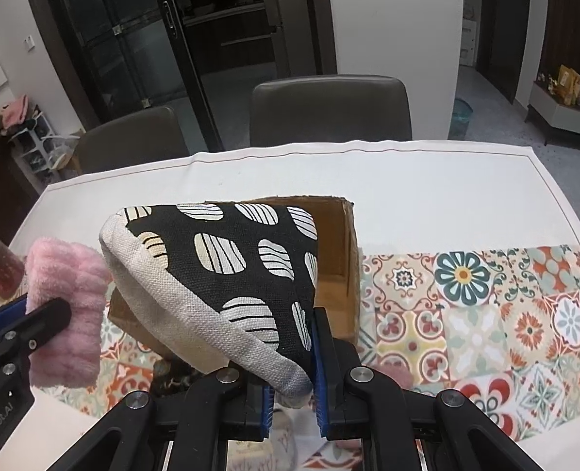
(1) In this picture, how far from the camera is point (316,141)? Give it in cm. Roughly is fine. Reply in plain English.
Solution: The depth of point (316,141) is 67 centimetres.
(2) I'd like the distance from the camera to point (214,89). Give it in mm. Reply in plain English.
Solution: From the lens, point (214,89) is about 2795 millimetres away.
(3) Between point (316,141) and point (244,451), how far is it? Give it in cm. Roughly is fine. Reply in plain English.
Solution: The Euclidean distance from point (244,451) to point (316,141) measures 62 centimetres.
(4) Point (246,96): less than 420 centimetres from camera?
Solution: Yes
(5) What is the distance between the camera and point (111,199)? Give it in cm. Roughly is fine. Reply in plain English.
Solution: The distance from the camera to point (111,199) is 64 centimetres.
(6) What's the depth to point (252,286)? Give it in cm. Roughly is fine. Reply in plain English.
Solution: The z-distance from the camera to point (252,286) is 9 centimetres.
